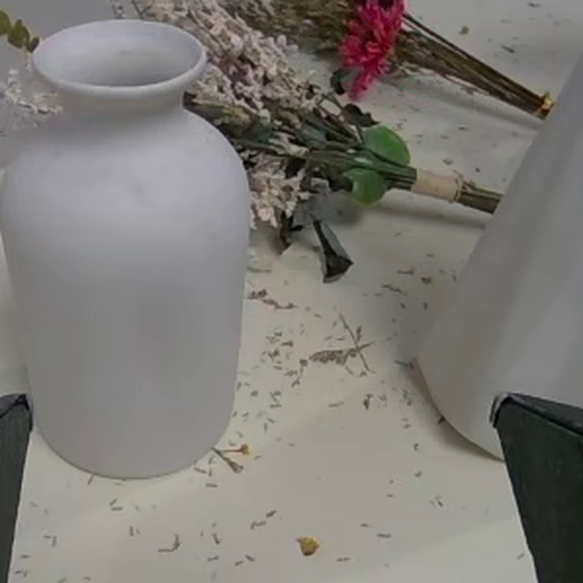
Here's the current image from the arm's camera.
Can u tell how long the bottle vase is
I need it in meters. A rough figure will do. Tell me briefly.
0.15 m or so.
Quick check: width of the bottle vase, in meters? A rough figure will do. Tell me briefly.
Probably around 0.07 m.
